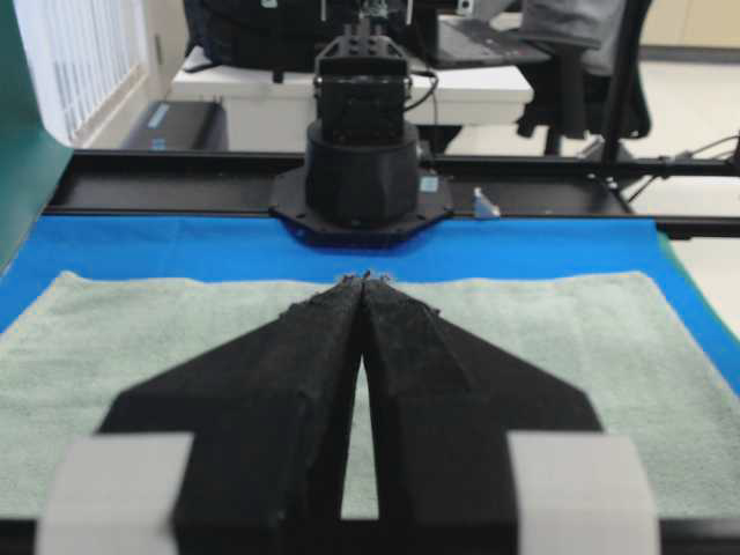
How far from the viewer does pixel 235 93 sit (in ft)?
4.023

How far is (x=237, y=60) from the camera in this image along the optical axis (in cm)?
125.8

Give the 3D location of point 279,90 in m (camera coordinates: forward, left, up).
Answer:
(1.229, 0.130, 0.304)

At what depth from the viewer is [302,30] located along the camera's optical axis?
1.207 metres

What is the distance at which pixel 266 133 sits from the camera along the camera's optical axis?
4.145 ft

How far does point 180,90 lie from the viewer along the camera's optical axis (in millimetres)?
1232

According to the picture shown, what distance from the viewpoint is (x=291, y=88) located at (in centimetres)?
123.0

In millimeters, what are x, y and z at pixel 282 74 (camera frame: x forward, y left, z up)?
(1242, 126, 335)

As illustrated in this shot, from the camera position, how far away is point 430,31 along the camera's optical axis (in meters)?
1.351

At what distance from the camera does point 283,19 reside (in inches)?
47.28

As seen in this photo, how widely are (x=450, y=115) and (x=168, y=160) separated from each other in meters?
0.665

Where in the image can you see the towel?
(140, 360)
